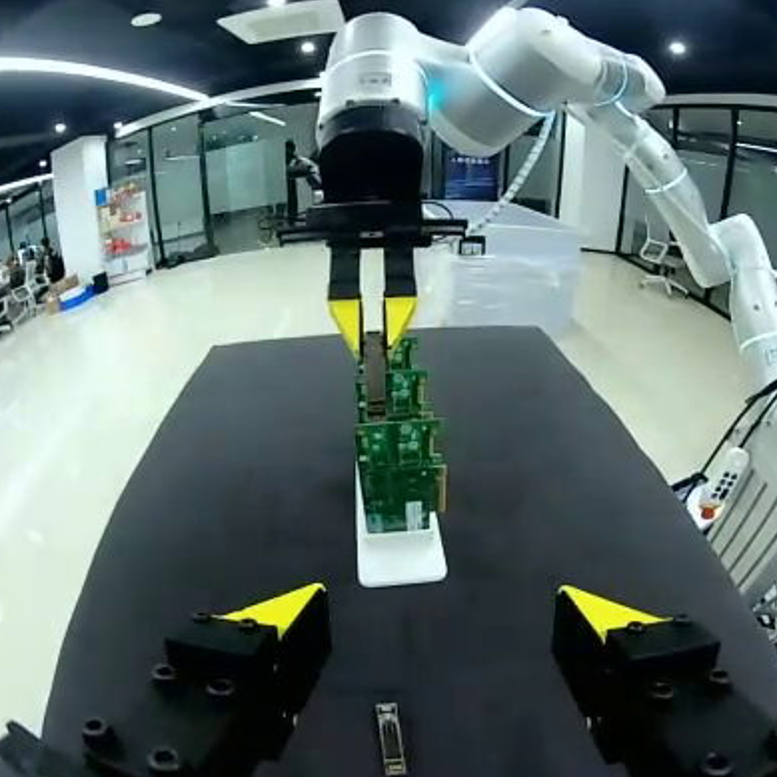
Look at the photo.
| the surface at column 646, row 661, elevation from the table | 0.248 m |
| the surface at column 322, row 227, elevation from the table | 0.284 m |
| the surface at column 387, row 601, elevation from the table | 0.000 m |
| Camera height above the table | 0.321 m |
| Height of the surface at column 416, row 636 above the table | 0.000 m |
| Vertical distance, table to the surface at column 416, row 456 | 0.119 m |
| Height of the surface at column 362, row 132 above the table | 0.350 m |
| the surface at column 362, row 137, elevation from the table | 0.346 m |
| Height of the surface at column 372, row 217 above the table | 0.289 m |
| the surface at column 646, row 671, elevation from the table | 0.246 m |
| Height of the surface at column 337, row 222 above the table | 0.287 m |
